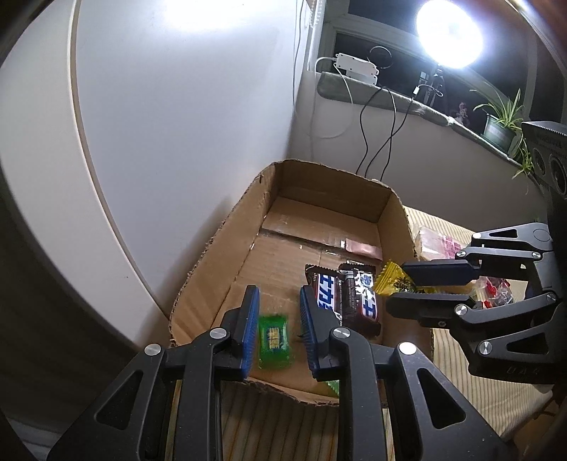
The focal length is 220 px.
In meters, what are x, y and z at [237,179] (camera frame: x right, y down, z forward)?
(-0.056, -0.074, 0.280)

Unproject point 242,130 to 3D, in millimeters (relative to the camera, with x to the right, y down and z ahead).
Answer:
(-45, -129, 245)

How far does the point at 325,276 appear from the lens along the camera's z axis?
196 mm

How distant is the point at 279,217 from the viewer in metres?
0.276

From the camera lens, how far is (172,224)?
0.156 metres

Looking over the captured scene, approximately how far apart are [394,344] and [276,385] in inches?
4.02

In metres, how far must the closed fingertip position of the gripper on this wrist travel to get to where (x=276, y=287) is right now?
0.076

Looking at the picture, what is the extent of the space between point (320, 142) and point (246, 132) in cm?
43.0

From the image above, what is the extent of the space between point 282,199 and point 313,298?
0.218 metres

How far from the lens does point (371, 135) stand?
1.848 feet

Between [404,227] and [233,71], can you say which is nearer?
[233,71]

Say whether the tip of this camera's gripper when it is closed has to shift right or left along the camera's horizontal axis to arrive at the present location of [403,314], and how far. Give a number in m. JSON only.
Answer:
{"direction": "right", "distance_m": 0.075}

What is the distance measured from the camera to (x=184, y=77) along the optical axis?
4.22 inches

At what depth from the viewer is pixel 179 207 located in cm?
16.1

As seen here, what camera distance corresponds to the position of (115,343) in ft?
0.307

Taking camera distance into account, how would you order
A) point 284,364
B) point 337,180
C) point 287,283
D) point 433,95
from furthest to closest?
point 433,95, point 337,180, point 287,283, point 284,364

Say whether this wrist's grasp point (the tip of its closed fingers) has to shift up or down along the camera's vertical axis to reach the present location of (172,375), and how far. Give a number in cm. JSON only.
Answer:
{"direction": "down", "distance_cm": 1.7}

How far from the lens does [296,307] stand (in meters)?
0.190

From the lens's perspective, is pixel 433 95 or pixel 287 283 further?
pixel 433 95

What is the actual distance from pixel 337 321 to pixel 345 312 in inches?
3.63

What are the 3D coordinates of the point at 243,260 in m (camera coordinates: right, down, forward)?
(-0.036, 0.026, 0.222)

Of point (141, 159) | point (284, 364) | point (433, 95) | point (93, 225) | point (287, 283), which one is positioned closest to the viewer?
point (93, 225)

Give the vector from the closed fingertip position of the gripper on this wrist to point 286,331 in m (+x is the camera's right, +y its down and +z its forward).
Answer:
(0.006, 0.040, 0.028)

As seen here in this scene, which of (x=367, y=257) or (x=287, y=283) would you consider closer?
(x=287, y=283)

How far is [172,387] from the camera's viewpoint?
61mm

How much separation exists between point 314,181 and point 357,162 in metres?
0.426

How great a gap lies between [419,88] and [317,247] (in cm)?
66.6
